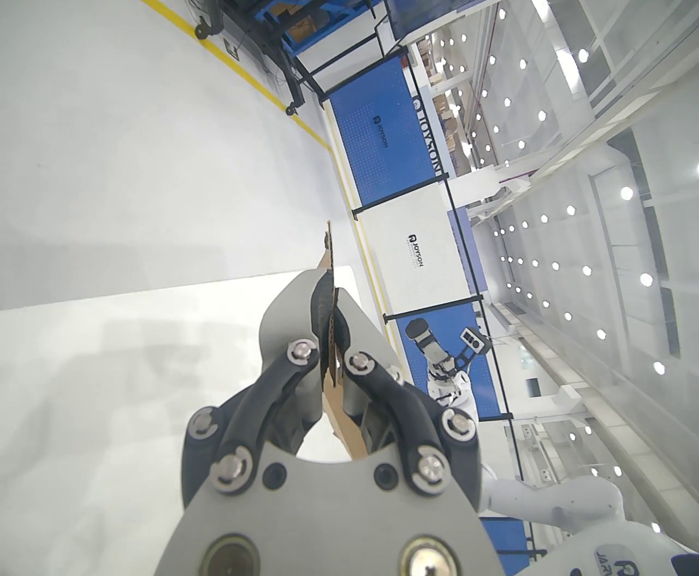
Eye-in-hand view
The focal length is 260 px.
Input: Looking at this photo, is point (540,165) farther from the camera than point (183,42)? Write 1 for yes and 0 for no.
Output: 1
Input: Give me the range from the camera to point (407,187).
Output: 3.07 m
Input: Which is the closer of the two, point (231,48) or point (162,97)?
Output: point (162,97)
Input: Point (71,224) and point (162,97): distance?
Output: 0.78 m
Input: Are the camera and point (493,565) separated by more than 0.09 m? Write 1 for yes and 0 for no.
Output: 0
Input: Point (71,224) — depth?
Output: 0.70 m
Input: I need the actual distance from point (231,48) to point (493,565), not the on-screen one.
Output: 2.53 m
